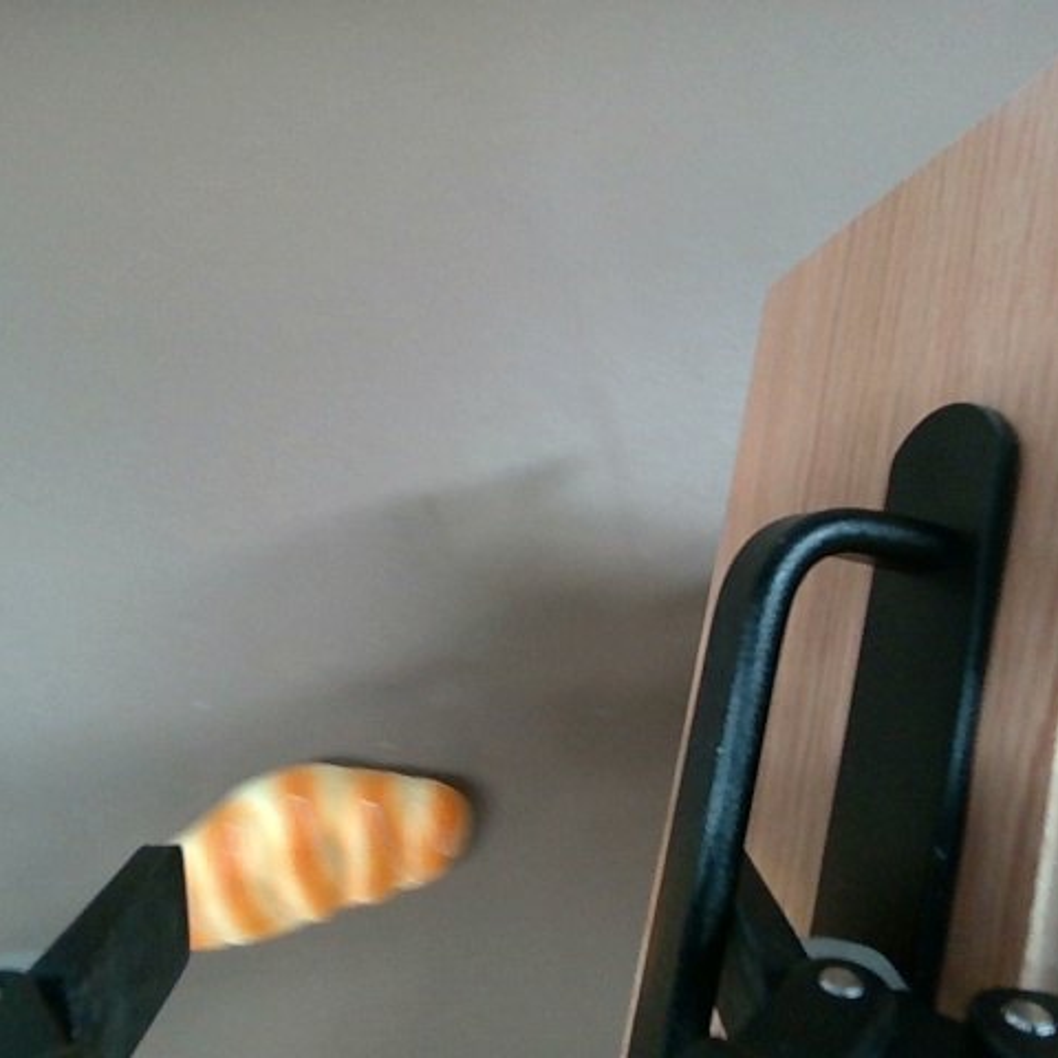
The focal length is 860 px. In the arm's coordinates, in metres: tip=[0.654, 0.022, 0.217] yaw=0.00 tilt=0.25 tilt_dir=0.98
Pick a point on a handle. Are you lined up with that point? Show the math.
Handle: at (754, 730)
Where the gripper would land: (396, 685)
Offset right in the image ~ 0.041 m
Offset up in the image ~ 0.023 m (measured in the arm's xy plane; from this camera angle, the point appears below the landing spot)
Image right, in the arm's axes = (cos(yaw), sin(yaw)) = (cos(0.00), sin(0.00)) = (1.000, 0.000)
Image up, in the arm's axes = (-sin(yaw), cos(yaw)) = (0.000, 1.000)
Move = offset right * image right + offset up * image up = 0.041 * (1.000, 0.000) + 0.023 * (0.000, 1.000) = (0.041, 0.023) m
Target = tip + move = (0.654, 0.022) + (0.041, 0.023) = (0.695, 0.045) m
Distance to move = sqrt(0.041**2 + 0.023**2) = 0.047 m
Lined up (within 0.02 m)? 0.047 >= 0.02, so no
